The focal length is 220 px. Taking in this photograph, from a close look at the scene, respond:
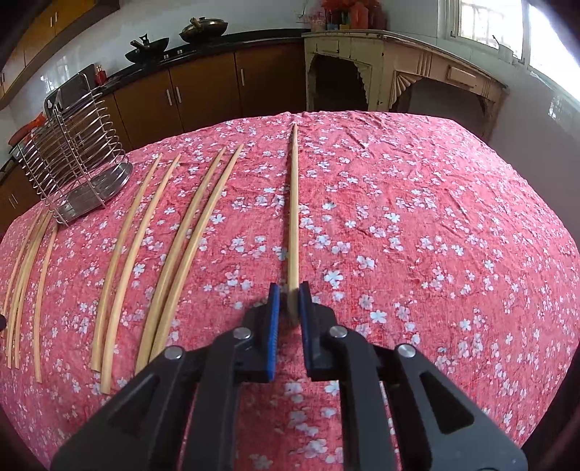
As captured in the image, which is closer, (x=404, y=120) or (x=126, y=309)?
(x=126, y=309)

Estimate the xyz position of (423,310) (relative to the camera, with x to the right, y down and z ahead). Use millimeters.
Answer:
(84, 46, 115)

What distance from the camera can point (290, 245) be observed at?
5.88 inches

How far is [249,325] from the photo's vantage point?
0.09 metres

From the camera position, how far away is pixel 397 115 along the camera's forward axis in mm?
340

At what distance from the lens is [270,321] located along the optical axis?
8.8 centimetres

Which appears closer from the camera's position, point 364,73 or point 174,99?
point 364,73

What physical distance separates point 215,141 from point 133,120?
1214mm

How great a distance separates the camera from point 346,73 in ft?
3.35

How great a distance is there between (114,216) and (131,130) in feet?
4.21

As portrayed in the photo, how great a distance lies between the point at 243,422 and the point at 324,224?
0.14 m

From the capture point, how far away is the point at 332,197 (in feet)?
0.60

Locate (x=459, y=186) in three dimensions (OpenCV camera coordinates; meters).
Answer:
(0.197, -0.058, 0.197)

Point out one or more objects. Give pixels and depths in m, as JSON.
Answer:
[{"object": "cream carved sideboard", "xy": [398, 73], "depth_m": 0.460}, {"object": "cloth", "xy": [435, 236], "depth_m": 0.152}]

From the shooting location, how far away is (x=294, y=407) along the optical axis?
8.7 centimetres

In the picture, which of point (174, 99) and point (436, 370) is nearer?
point (436, 370)

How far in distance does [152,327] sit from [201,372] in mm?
72

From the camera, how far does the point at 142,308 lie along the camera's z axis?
121 millimetres
